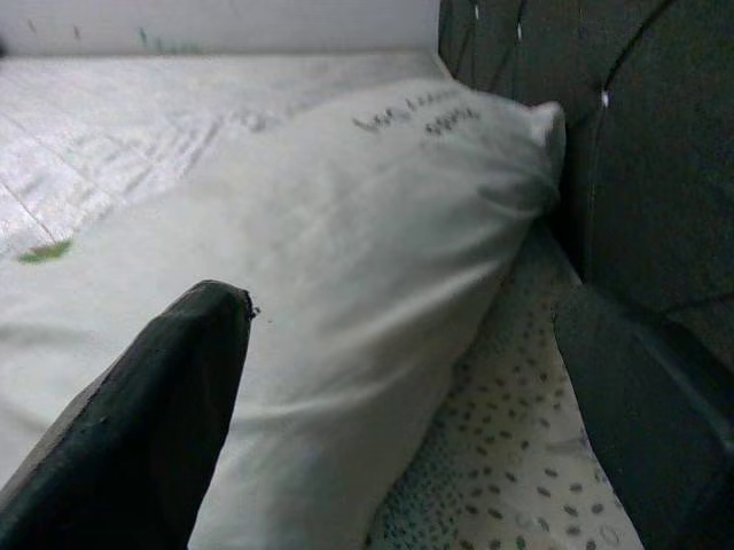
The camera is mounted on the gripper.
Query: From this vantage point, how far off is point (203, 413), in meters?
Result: 0.075 meters
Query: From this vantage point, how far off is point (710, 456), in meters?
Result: 0.061 meters
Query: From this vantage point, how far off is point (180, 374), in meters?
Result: 0.067 meters
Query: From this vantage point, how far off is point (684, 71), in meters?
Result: 0.331 meters
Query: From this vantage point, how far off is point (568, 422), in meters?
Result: 0.356 meters
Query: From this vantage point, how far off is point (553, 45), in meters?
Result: 0.546 meters
